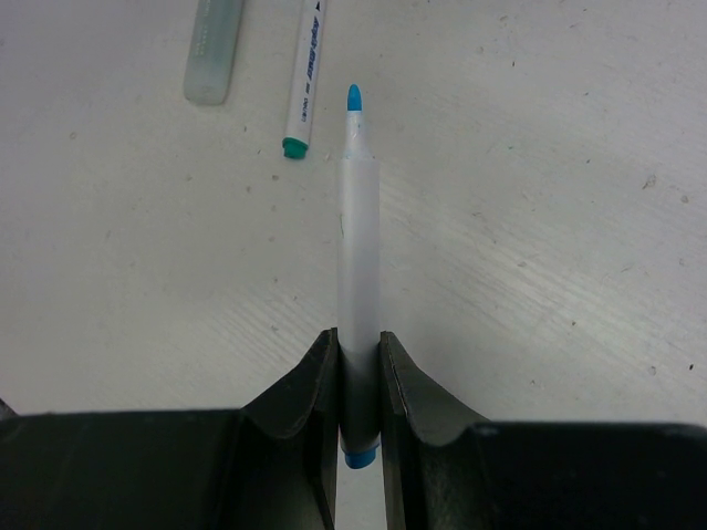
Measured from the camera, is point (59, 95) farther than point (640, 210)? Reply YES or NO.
YES
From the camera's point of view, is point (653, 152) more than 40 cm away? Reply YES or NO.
NO
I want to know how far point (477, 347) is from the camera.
18.8 cm
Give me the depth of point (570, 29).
19.7 cm
